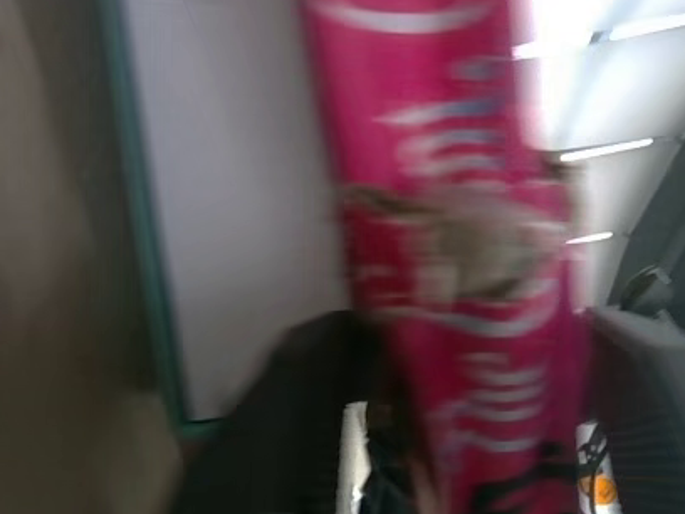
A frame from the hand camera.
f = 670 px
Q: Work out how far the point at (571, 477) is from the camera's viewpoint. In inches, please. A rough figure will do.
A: 3in or so.
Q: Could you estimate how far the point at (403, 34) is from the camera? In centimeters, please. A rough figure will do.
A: 7cm from the camera.
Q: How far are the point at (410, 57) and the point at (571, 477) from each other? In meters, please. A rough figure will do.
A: The distance is about 0.05m.
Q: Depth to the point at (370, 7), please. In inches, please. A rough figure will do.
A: I'd estimate 3in.
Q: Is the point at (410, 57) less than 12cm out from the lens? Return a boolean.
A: true
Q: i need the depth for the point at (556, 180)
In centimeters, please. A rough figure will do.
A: Estimated at 7cm.
